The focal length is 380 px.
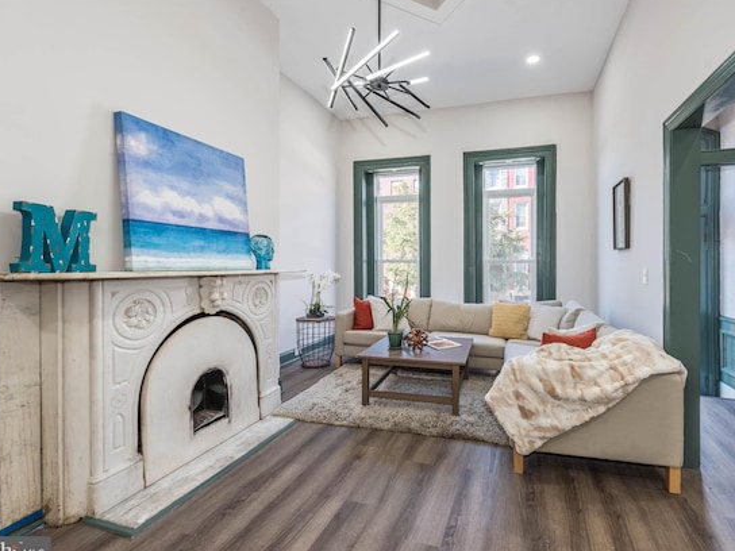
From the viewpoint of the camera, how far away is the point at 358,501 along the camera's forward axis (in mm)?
2003

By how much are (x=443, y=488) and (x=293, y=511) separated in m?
0.81

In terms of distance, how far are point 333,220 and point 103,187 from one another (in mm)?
3819

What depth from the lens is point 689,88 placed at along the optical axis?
6.51 ft

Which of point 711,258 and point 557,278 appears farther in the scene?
point 557,278

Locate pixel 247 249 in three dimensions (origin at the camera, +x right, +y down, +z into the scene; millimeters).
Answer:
(-945, -210, 3097)

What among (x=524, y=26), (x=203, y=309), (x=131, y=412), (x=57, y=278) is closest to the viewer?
(x=57, y=278)

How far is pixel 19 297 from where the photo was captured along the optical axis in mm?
1845

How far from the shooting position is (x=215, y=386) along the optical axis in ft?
9.12

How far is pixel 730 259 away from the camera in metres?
3.53

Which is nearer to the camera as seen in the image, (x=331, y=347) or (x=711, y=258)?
(x=711, y=258)

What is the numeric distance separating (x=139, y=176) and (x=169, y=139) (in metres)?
0.35

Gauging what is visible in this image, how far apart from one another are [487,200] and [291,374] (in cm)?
359

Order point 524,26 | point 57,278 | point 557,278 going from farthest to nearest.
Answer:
point 557,278 → point 524,26 → point 57,278

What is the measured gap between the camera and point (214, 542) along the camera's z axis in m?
1.75

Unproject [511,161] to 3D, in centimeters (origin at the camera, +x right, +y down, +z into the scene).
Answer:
(204, -161, 527)

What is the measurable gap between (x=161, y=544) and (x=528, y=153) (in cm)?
539

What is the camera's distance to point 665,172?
88.9 inches

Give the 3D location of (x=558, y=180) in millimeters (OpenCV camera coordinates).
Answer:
(2590, -1286, 4991)

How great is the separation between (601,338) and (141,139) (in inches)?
126

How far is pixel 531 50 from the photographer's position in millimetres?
3936

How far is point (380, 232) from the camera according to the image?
19.9 ft

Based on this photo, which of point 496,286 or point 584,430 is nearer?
point 584,430
